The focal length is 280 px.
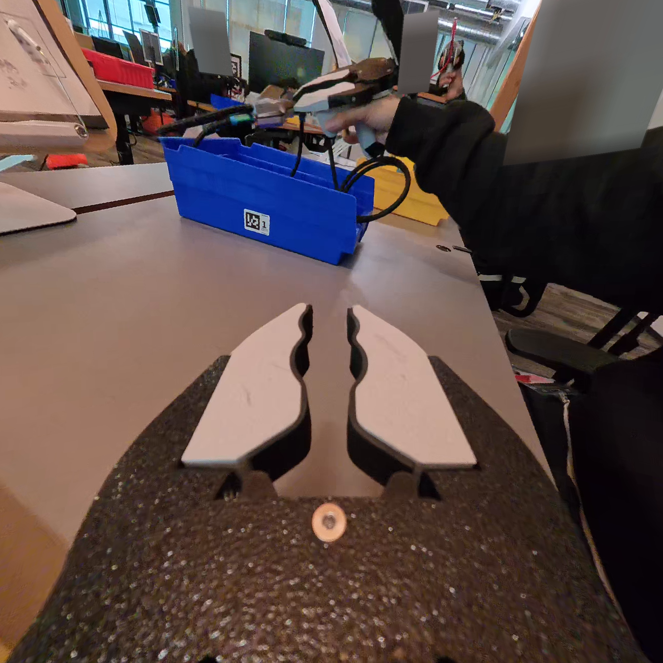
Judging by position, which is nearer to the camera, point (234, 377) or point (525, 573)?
point (525, 573)

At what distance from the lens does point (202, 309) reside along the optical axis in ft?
0.906

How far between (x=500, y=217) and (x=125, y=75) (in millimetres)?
2282

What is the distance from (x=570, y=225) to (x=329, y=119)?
1.176 feet

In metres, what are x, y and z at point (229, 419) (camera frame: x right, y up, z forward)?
(-0.026, -0.023, 0.072)

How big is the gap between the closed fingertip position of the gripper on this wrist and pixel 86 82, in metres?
0.440

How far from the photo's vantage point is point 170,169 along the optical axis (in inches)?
15.50

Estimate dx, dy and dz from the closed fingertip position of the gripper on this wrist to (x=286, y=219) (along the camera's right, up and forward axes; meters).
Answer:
(-0.063, 0.149, 0.254)

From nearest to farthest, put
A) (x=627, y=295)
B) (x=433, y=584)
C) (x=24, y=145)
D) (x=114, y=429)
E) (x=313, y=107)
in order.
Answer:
(x=433, y=584) → (x=114, y=429) → (x=24, y=145) → (x=627, y=295) → (x=313, y=107)

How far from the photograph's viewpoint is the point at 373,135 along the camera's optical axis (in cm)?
44.8

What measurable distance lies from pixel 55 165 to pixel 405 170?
3.395 m

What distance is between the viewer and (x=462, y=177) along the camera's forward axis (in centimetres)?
37.5

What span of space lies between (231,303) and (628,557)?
40.0 cm

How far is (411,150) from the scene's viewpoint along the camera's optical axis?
16.24 inches

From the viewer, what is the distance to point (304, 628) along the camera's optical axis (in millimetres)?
38

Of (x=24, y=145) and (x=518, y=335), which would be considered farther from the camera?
(x=518, y=335)

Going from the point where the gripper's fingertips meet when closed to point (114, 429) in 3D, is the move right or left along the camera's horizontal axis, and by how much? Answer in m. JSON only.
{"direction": "left", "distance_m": 0.132}

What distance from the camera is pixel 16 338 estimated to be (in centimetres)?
20.3

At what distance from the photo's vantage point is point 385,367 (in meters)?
0.089

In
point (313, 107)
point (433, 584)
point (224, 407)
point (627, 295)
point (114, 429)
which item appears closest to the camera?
point (433, 584)

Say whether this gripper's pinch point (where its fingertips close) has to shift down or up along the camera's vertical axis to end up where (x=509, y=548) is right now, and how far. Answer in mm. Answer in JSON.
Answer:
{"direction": "down", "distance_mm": 46}

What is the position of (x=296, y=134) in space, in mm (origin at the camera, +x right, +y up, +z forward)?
(-474, 2670, 3764)

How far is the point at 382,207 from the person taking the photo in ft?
2.655

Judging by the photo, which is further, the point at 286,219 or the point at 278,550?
the point at 286,219

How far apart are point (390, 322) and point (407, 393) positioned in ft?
0.855

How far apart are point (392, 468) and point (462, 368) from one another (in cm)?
25.8

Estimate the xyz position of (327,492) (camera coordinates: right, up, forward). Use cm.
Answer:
(-0.2, -9.7, 16.8)
